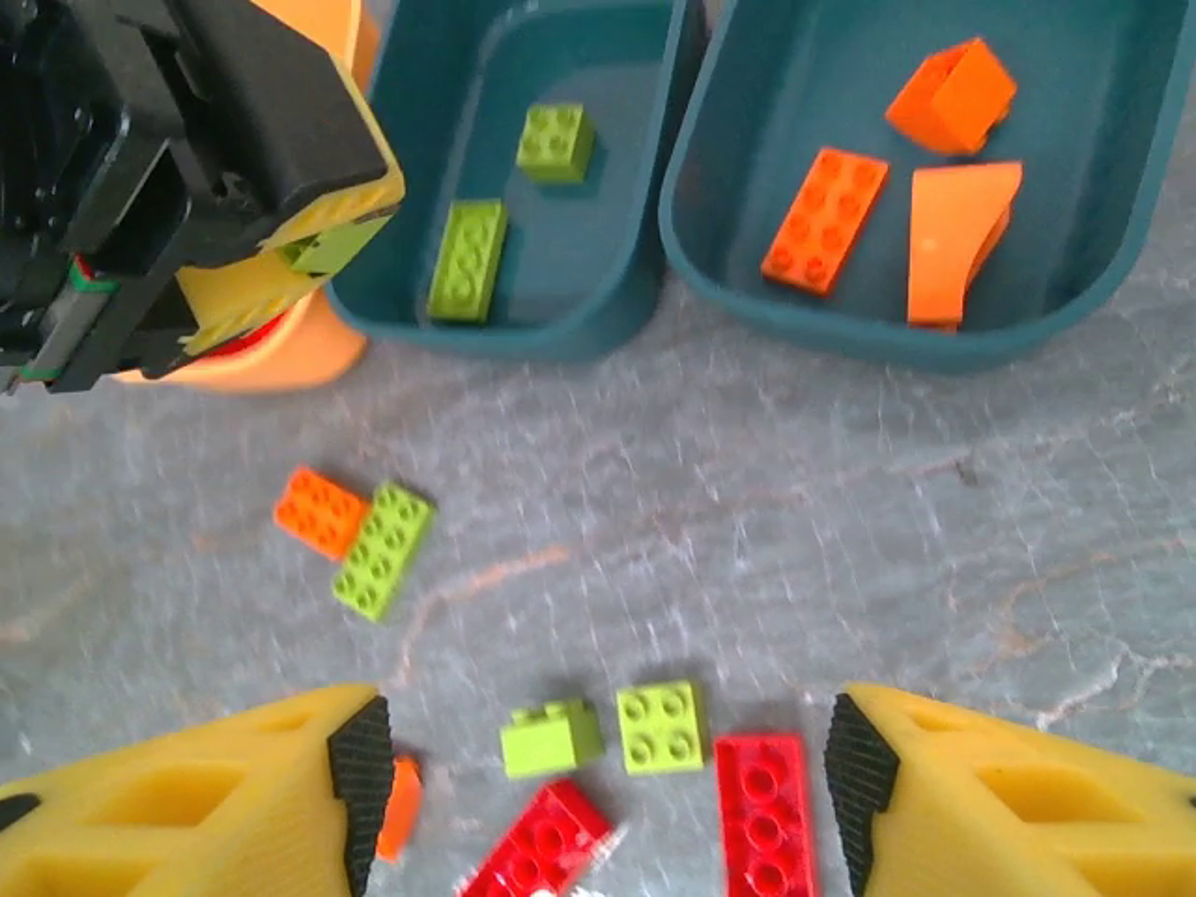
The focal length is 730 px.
If a scanner read this picture from top to bottom, which of the orange lego near (815, 238) or the green square brick near (662, 720) would get scanned first?
A: the green square brick
B: the orange lego
B

Which half of the photo, left or right, would you crop off to get rid of the orange lego near (815, 238)?
A: left
B: right
B

In photo terms, if a rope tied to the orange lego near (815, 238) is pulled leftwards, does the orange lego near (815, 238) move away from the centre or toward the centre?
A: away from the centre
B: toward the centre
B

